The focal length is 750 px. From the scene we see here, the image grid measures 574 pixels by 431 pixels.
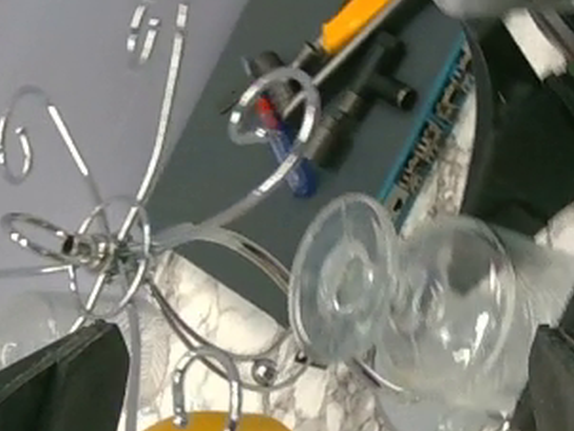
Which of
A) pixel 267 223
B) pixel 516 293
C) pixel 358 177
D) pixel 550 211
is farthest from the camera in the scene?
pixel 267 223

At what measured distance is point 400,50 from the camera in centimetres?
63.1

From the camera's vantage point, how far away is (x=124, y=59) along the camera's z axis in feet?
2.50

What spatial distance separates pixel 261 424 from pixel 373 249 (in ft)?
0.67

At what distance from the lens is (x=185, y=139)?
2.639 feet

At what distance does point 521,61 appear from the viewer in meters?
0.25

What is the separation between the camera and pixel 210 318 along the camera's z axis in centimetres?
76.0

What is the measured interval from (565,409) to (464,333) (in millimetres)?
123

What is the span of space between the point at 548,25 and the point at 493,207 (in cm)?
8.0

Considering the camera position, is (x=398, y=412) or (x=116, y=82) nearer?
(x=398, y=412)

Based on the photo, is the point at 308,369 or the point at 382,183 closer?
the point at 382,183

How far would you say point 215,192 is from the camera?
0.74 meters

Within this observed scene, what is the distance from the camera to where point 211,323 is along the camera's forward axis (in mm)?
755

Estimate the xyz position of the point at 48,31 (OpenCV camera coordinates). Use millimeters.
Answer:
(-216, -167, 709)

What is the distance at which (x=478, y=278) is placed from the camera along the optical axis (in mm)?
251

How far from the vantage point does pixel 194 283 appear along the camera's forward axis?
791 mm

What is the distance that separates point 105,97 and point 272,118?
0.18 meters

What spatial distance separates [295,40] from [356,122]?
14.0 cm

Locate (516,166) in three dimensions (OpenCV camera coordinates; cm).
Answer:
(8.7, -1.9, 27.6)

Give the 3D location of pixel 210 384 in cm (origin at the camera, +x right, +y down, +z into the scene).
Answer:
(-7.4, 16.5, 73.0)

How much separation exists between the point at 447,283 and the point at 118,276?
0.494 ft

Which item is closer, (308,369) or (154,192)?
(308,369)

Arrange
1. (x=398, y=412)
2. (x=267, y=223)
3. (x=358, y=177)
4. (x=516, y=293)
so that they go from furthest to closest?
(x=267, y=223)
(x=358, y=177)
(x=398, y=412)
(x=516, y=293)
